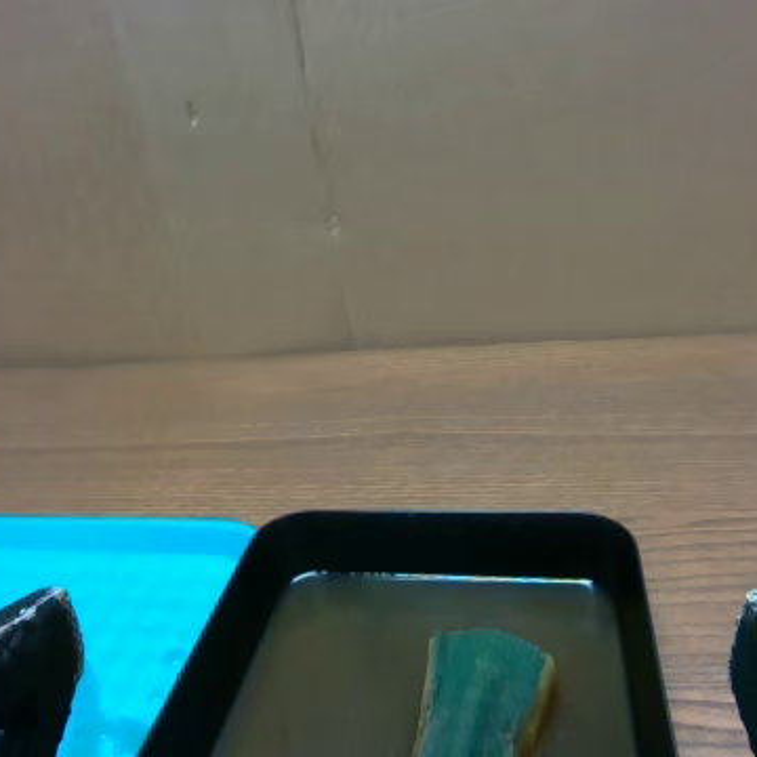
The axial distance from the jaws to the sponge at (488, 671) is 126 mm.
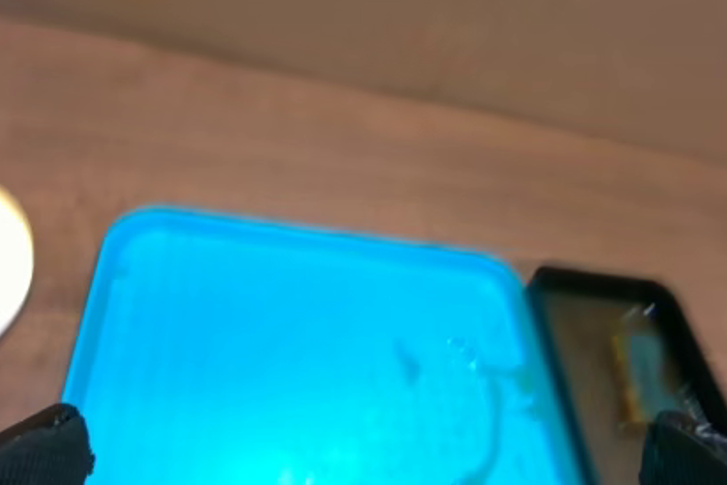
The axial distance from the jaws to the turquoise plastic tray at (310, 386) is 298 mm.
